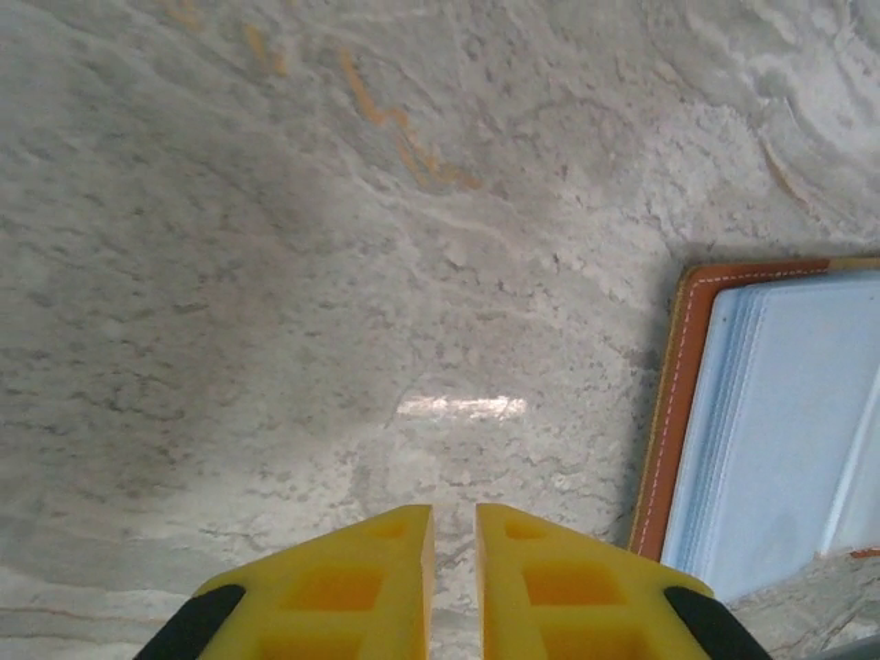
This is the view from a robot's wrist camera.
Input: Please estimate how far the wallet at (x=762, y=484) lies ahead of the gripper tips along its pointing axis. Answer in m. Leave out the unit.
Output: 0.048
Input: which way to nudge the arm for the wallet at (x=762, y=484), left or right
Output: right
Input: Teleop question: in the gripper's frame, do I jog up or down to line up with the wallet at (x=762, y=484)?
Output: down
